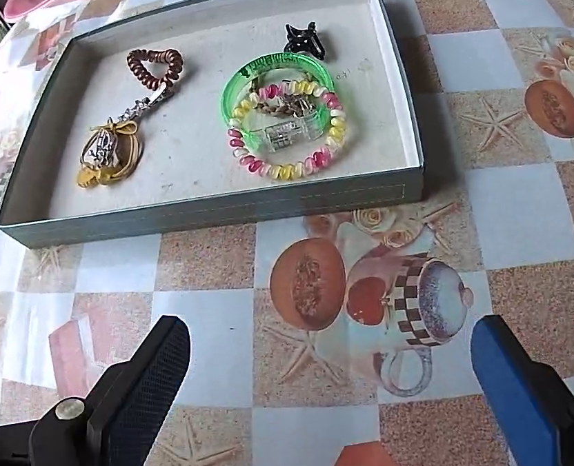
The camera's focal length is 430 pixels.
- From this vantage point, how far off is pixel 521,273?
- Roughly 20 centimeters.
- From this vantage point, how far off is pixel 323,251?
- Roughly 23 centimeters.
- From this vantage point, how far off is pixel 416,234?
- Roughly 23 centimeters.
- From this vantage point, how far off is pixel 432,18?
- Roughly 30 centimeters.
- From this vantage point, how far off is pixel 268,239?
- Roughly 24 centimeters.
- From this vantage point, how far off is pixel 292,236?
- Roughly 24 centimeters.
